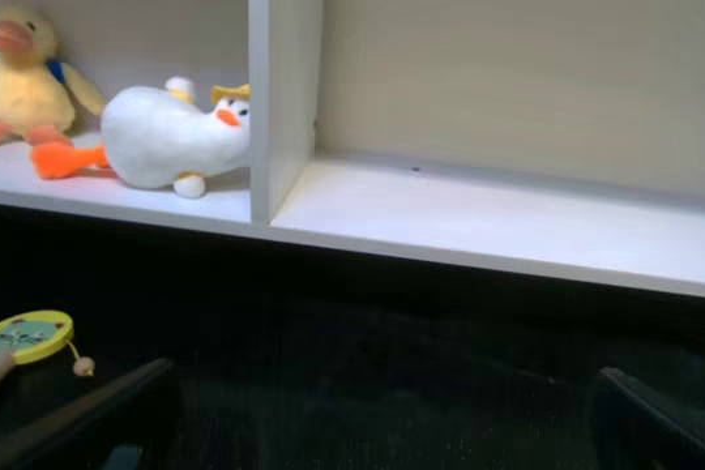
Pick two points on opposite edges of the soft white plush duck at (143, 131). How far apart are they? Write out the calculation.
Real size ~ 7.4 cm
Edges: (137, 186), (148, 87)
Size in the image = sqrt((148 - 137)**2 + (186 - 87)**2) = 100 px
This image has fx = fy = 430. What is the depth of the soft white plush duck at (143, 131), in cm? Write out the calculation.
Depth = focal length * real size / size in the image = 430 * 7.4 / 100 = 31.8 cm
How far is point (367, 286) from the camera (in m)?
0.408
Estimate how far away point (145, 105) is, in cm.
30.5
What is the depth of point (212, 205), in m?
0.321
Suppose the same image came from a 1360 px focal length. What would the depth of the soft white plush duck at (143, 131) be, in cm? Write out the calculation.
Depth = focal length * real size / size in the image = 1360 * 7.4 / 100 = 100.6 cm
